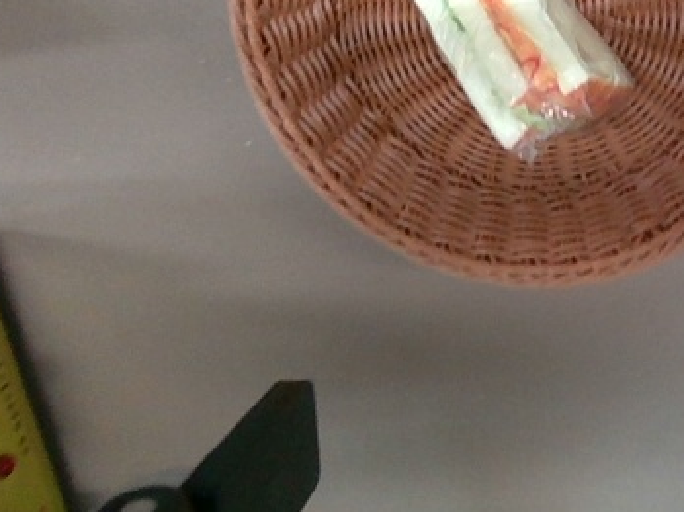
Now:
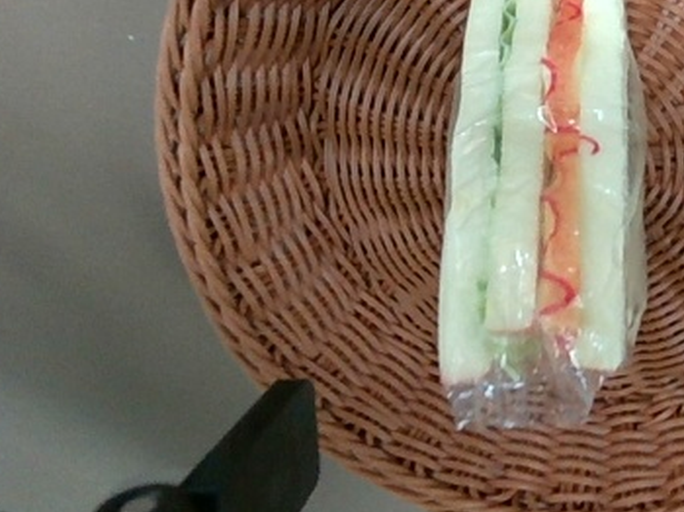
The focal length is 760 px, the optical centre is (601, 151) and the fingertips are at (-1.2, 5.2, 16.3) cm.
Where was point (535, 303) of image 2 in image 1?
[525, 78]
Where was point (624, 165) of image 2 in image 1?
out of view
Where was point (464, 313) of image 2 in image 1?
[494, 109]
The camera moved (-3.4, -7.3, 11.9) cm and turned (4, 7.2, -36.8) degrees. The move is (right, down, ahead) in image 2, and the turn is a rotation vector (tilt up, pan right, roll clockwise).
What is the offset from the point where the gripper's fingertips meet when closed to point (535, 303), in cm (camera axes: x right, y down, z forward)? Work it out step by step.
Match in image 1: (525, 78)
Lens distortion: small
Corrected for the turn = (525, 78) rotated by (-4, -7.2, 36.8) degrees = (478, 66)
Shift in y = 66 - 303 = -237 px
Pixels from centre = 66 - 151 = -85 px
Depth = (focal length · move down - pixels from centre · move ahead) / shift = (760 · (-7.3) - (-85) · 11.9) / (-237) = (-5548 - (-1011.5)) / (-237) = -4536.5 / (-237) = 19.1 cm
Right of the camera = (x - centre x) · depth / focal length = (535 - 601) · 19.1 / 760 = -1.7 cm
Down from the camera = (y - centre y) · depth / focal length = (303 - 151) · 19.1 / 760 = 3.8 cm
From the fingertips = (right, down, depth) - fingertips = (-1.7, 3.8, 19.1) - (-1.2, 5.2, 16.3) = (-0.5, -1.4, 2.8) cm
Would closing now pinch that exact spot? no
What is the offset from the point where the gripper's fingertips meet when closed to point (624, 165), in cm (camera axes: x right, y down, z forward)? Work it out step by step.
Match in image 1: out of view, so can't triangulate
Depth ≈ 20.9 cm
Right of the camera = (x - centre x) · depth / focal length = (624 - 601) · 20.9 / 760 = 0.6 cm
Down from the camera = (y - centre y) · depth / focal length = (165 - 151) · 20.9 / 760 = 0.4 cm
From the fingertips = (right, down, depth) - fingertips = (0.6, 0.4, 20.9) - (-1.2, 5.2, 16.3) = (1.8, -4.8, 4.6) cm
Would closing now pinch that exact spot? no
